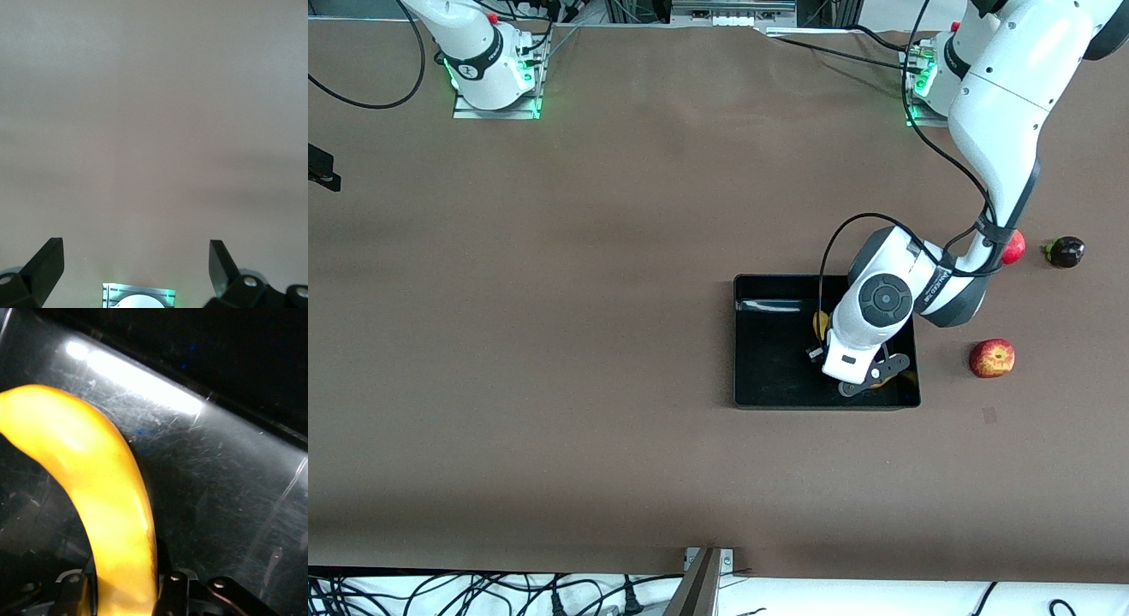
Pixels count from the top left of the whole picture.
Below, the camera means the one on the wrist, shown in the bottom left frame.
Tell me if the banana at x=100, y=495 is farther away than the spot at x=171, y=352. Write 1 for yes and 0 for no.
0
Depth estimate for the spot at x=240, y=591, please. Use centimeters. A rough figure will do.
10
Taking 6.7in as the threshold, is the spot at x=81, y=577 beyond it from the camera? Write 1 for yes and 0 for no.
0
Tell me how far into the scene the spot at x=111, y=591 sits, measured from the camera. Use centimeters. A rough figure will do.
12
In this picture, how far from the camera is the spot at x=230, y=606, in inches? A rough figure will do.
4
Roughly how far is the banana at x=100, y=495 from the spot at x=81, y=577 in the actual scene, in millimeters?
43
